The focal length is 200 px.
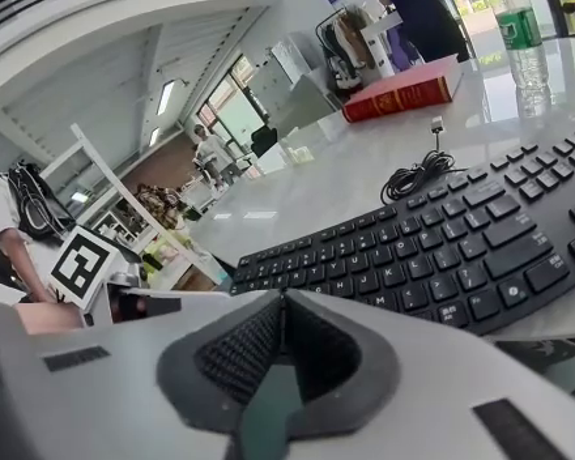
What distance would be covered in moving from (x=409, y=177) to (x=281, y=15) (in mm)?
3682

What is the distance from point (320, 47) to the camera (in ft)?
7.169

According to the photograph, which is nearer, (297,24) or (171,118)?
(297,24)

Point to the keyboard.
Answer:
[476, 237]

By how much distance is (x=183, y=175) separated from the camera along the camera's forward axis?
4486 millimetres

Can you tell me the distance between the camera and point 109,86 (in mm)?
1759

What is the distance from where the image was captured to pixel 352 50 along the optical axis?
5.908ft

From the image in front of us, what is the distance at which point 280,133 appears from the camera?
3.295 metres

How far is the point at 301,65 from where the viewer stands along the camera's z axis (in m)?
2.346

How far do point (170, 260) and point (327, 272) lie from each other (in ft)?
7.607

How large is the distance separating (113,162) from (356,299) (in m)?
6.143

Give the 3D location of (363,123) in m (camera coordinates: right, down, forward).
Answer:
(0.190, -0.254, 0.422)

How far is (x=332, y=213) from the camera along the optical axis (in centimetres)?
25.9

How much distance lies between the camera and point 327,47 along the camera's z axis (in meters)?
2.030

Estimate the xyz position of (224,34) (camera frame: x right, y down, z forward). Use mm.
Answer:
(-1133, -3395, 2384)

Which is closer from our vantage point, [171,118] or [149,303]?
[149,303]

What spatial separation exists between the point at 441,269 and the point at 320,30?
3303 millimetres

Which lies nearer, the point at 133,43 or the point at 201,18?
the point at 133,43
